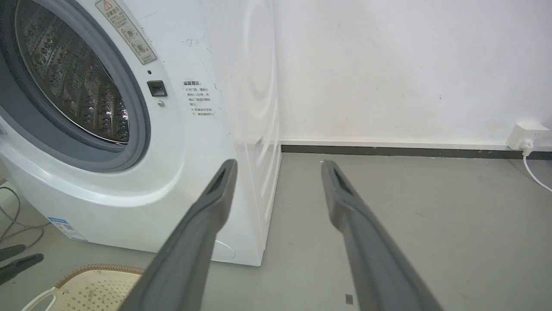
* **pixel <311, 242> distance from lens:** 608 millimetres
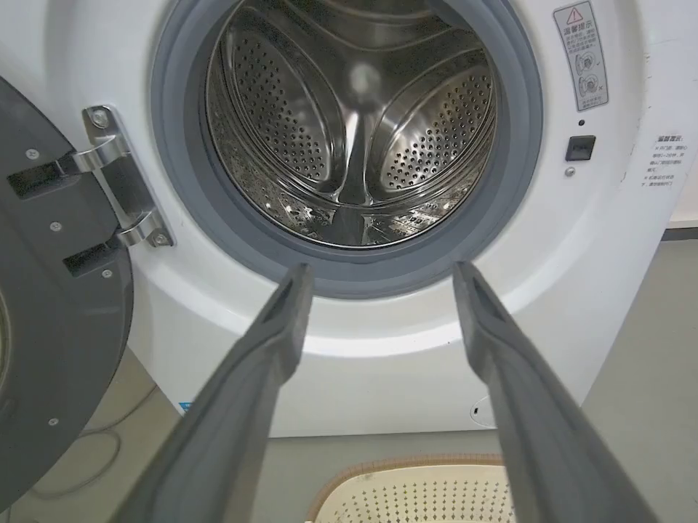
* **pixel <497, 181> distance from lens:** 326 millimetres
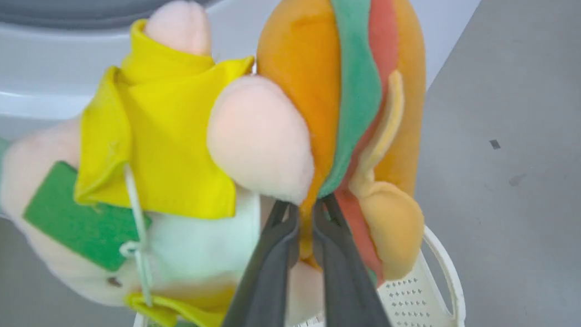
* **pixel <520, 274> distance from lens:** 394 millimetres
